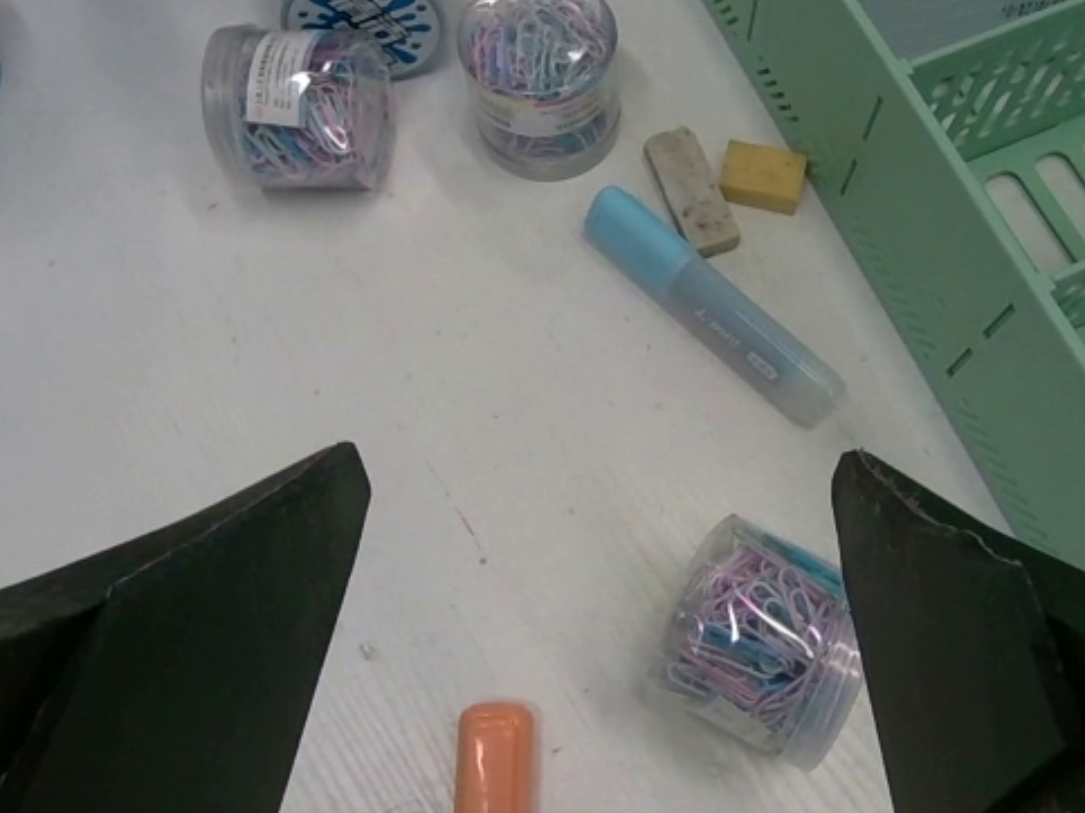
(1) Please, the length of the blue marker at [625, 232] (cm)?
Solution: 11.6cm.
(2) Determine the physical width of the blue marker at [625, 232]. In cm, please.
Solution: Approximately 2.3cm.
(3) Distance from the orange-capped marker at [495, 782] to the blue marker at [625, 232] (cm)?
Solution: approx 19.3cm
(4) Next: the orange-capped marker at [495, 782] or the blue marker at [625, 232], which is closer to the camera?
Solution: The orange-capped marker is closest.
